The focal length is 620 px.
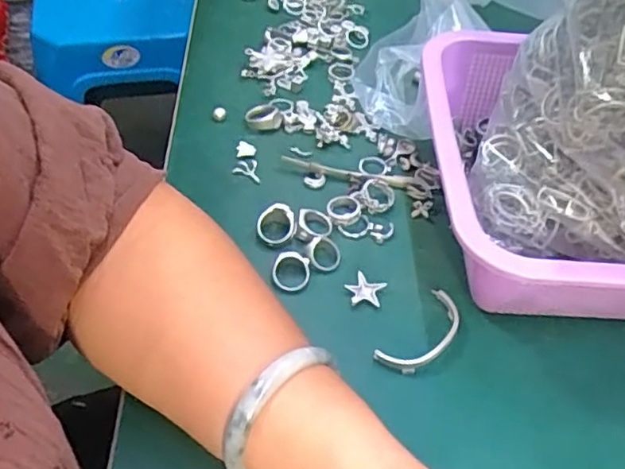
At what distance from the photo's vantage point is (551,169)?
1.152ft

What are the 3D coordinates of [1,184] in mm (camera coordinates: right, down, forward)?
(-125, -20, 250)

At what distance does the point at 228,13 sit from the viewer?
1.885ft

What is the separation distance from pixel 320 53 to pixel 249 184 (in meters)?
0.17

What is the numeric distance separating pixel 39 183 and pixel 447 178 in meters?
0.21

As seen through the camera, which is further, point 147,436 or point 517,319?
point 517,319

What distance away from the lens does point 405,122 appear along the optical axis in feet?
1.57

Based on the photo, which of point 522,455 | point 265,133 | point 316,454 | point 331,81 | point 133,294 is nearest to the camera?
point 316,454

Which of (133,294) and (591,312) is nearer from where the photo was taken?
(133,294)

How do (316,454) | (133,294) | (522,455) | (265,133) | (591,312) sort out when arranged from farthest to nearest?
1. (265,133)
2. (591,312)
3. (522,455)
4. (133,294)
5. (316,454)

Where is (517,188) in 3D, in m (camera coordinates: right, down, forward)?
(0.115, -0.026, 0.352)

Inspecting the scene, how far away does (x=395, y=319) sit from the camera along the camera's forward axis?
37.7 centimetres

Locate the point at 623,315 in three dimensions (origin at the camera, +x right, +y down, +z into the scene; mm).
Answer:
(189, 49, 379)

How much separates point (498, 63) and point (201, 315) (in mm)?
296

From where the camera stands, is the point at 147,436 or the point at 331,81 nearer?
the point at 147,436

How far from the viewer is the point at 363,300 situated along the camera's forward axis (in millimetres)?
380

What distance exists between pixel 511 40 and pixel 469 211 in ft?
0.60

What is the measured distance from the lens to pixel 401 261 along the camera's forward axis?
0.41 metres

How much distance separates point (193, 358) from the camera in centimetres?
27.6

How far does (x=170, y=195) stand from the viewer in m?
0.33

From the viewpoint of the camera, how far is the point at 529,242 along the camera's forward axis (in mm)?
353

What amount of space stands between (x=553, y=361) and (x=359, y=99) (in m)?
0.25

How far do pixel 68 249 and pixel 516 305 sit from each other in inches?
9.59
